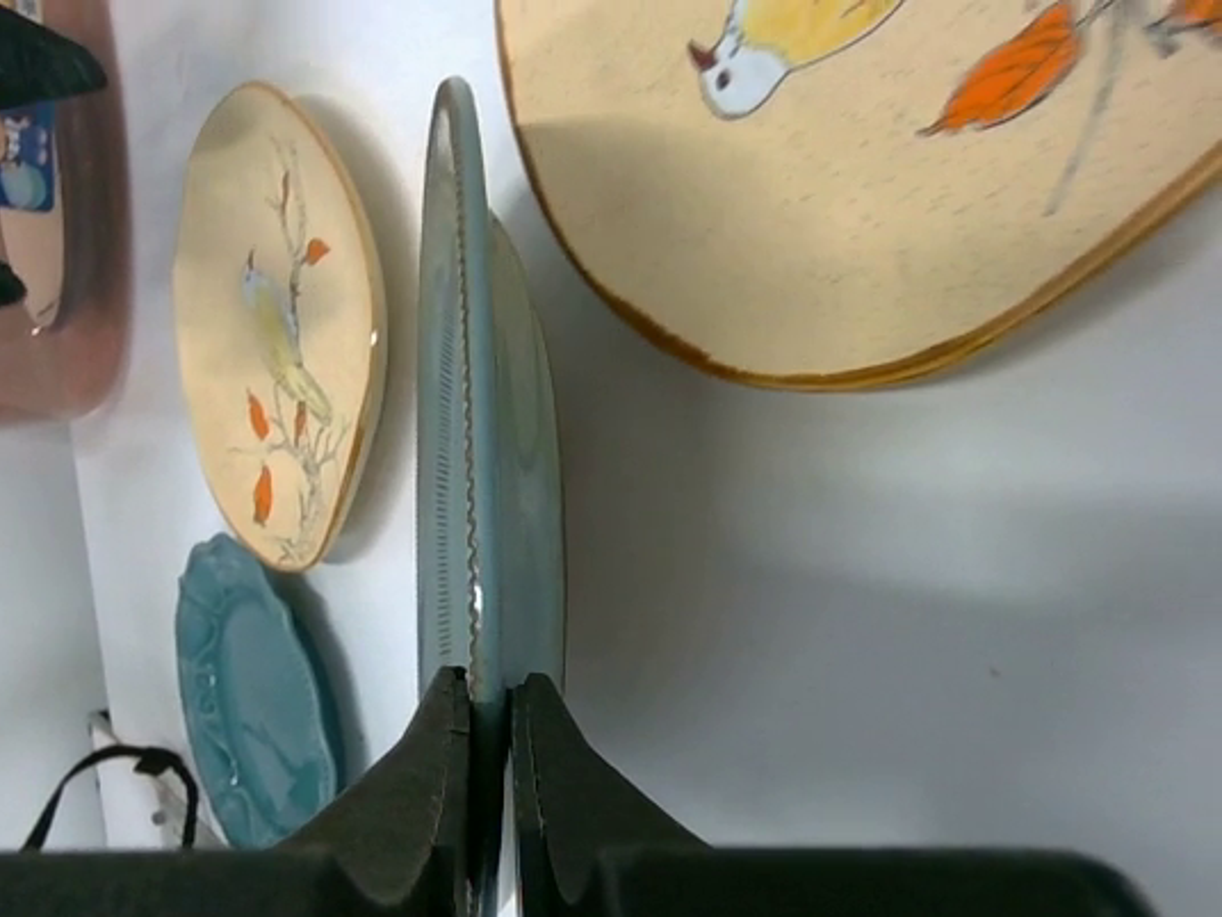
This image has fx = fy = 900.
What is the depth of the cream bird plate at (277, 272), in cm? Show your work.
Real size ≈ 19.6 cm
Edge pixels: (279, 92), (279, 566)
Apparent size = 566 - 92 = 474 px
Distance from the camera = focal length × real size / apparent size = 900 × 19.6 / 474 = 37.2 cm
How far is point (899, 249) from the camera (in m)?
0.18
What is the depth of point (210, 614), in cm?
52.0
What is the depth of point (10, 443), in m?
0.84
